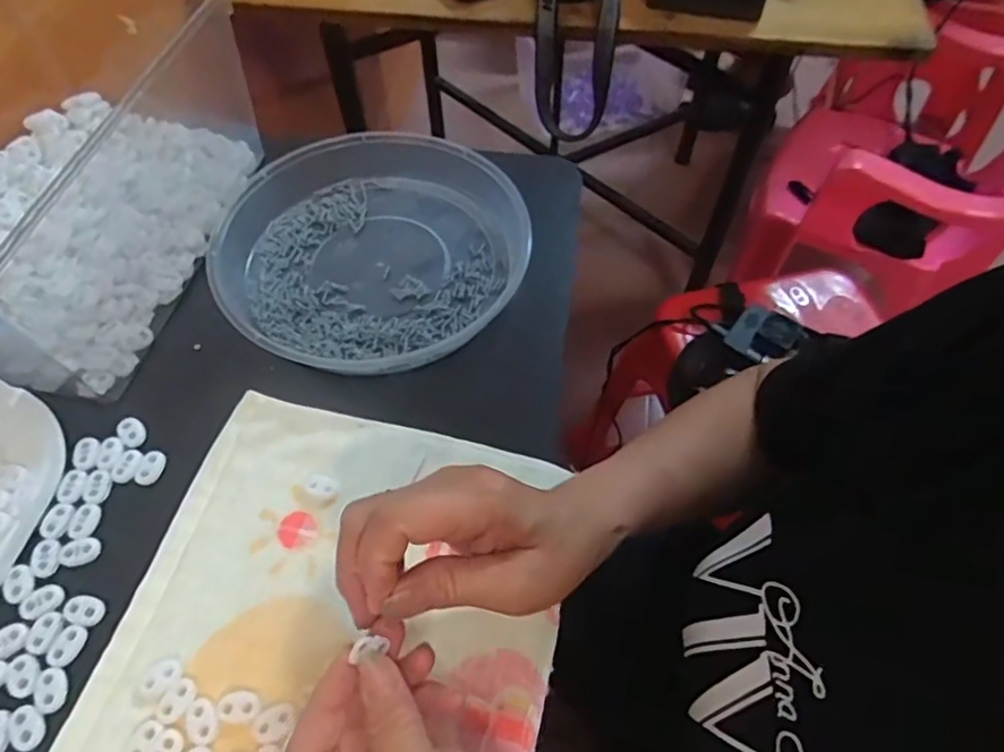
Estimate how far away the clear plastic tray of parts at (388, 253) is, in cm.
48.7
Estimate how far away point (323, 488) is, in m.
0.392
